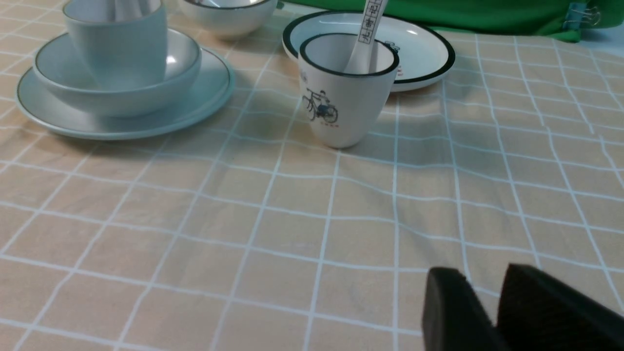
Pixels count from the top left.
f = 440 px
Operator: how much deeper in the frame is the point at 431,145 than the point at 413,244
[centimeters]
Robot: 9.3
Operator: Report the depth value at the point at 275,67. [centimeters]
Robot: 47.9
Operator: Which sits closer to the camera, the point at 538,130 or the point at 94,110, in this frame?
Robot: point at 94,110
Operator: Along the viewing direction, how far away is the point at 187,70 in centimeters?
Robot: 35.2
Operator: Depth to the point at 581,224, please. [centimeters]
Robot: 33.5
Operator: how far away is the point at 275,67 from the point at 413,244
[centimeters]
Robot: 26.8
